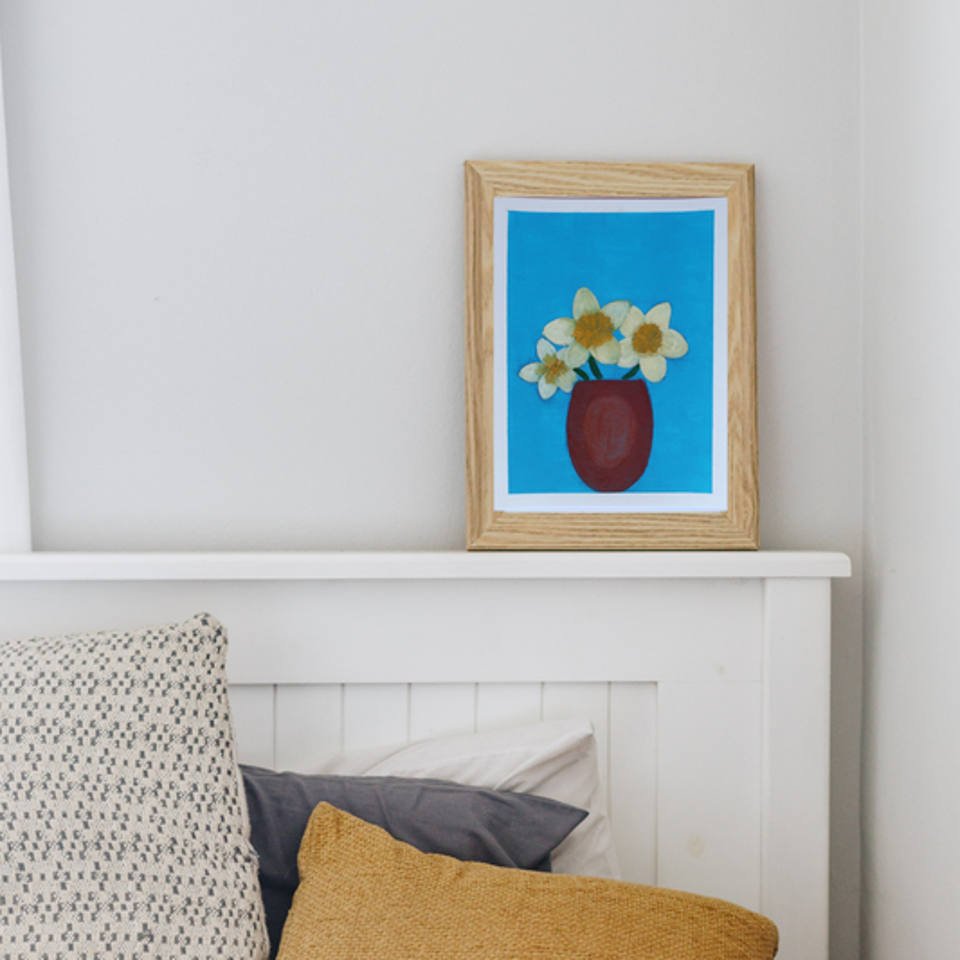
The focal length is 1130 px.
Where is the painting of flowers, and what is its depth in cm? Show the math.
Location: (609, 355)
Endpoints: (606, 164), (616, 546)
Apparent size = √((616 - 606)² + (546 - 164)²) = 382 px
Physical size ≈ 37.2 cm
Depth = focal length · physical size / apparent size = 1130 · 37.2 / 382 = 110.0 cm
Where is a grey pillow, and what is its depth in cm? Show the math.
Location: (397, 816)
Endpoints: (253, 827), (584, 816)
Apparent size = √((584 - 253)² + (827 - 816)²) = 331 px
Physical size ≈ 28.1 cm
Depth = focal length · physical size / apparent size = 1130 · 28.1 / 331 = 95.9 cm
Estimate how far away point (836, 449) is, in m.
1.13
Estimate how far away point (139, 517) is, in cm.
111.5
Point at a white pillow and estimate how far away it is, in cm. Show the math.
Location: (512, 771)
Endpoints: (321, 760), (606, 804)
Apparent size = √((606 - 321)² + (804 - 760)²) = 288 px
Physical size ≈ 25.9 cm
Depth = focal length · physical size / apparent size = 1130 · 25.9 / 288 = 101.6 cm
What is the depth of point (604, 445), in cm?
109.9
